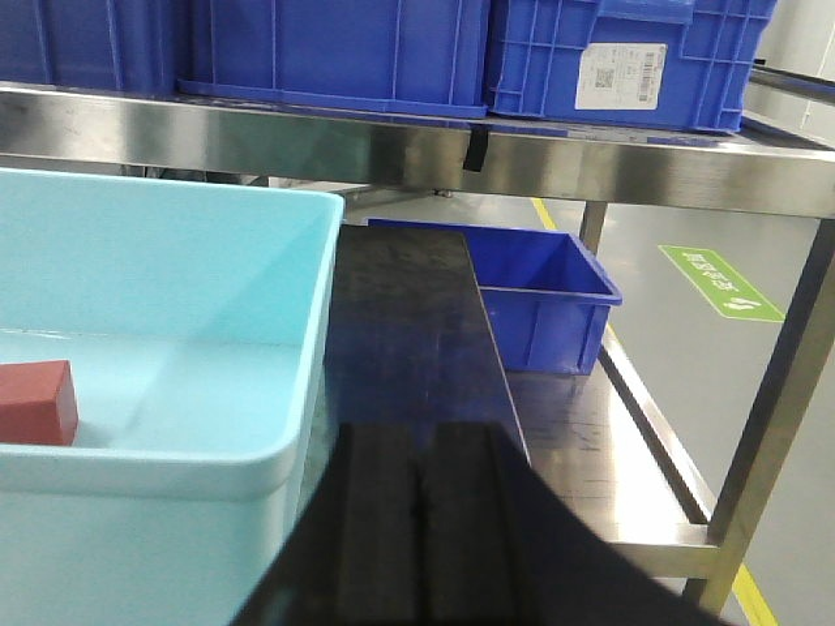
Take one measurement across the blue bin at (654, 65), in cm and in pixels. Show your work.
Physical size ≈ 30.6 cm
Edge pixels: (488, 65), (750, 65)
Size in pixels = 750 − 488 = 262 px
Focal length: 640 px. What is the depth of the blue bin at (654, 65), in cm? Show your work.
Distance from the camera = focal length × physical size / size in pixels = 640 × 30.6 / 262 = 74.7 cm
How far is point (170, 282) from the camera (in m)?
0.39
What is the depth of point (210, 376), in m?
0.37
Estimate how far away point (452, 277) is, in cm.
54.1
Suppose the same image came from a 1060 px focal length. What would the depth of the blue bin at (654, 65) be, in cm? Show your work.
Distance from the camera = focal length × physical size / size in pixels = 1060 × 30.6 / 262 = 123.8 cm
